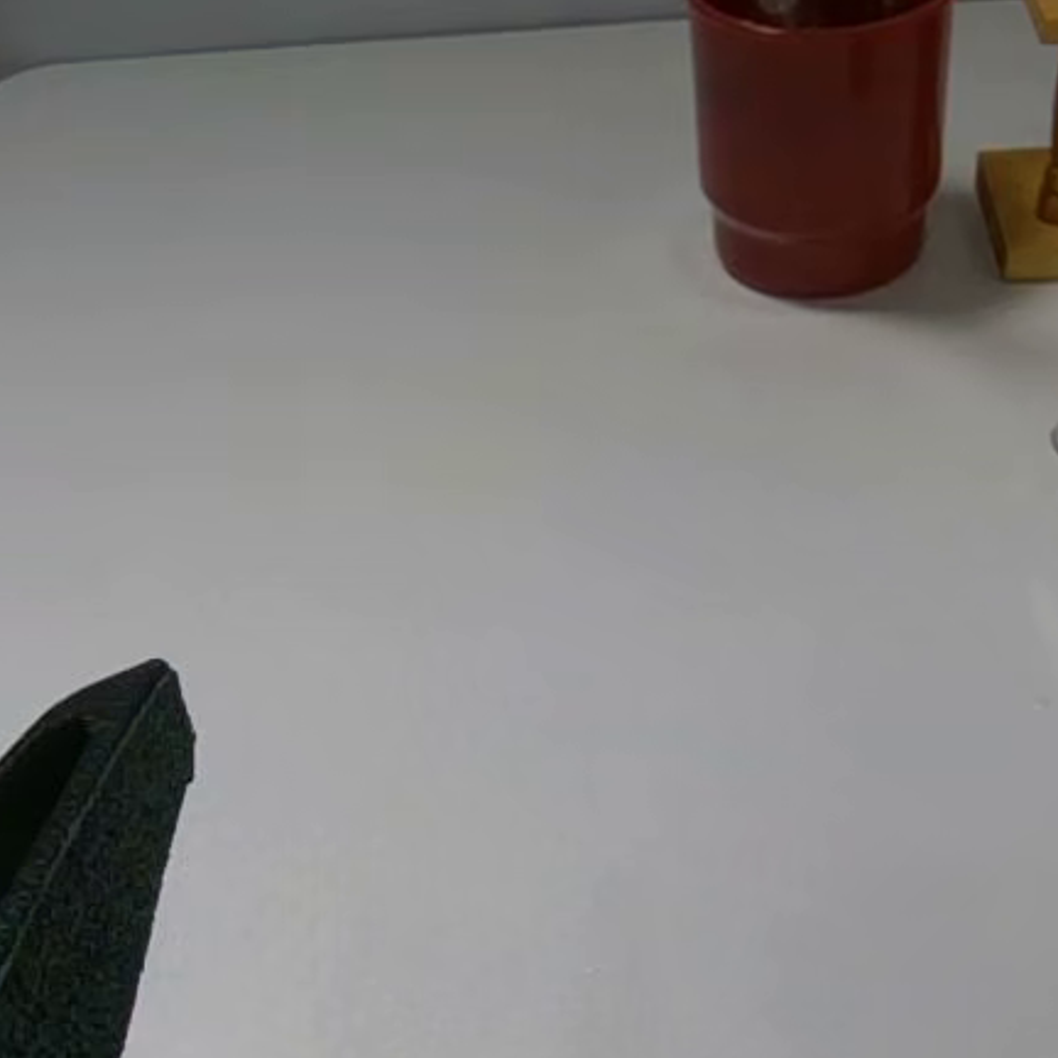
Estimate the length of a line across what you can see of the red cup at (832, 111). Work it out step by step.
Physical size ≈ 7.4 cm
Opposite edges: (698, 123), (945, 101)
Size in pixels = sqrt((945 - 698)^2 + (123 - 101)^2) = 248 px
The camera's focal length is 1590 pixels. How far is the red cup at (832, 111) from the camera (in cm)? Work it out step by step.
Distance = focal length * physical size / size in pixels = 1590 * 7.4 / 248 = 47.4 cm
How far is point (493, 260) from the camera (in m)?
0.54
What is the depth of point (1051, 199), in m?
0.51
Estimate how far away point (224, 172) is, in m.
0.60
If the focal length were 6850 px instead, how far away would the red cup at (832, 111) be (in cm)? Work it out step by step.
Distance = focal length * physical size / size in pixels = 6850 * 7.4 / 248 = 204.4 cm
